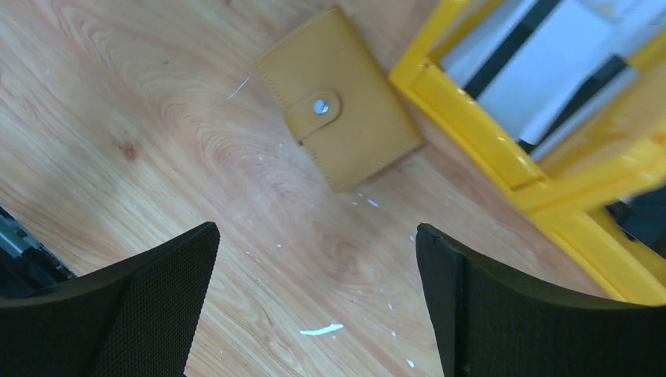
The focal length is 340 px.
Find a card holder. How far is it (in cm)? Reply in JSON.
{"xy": [348, 121], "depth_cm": 21.1}
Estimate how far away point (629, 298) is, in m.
0.200
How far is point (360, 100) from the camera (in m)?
0.210
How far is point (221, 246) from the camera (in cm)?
26.5
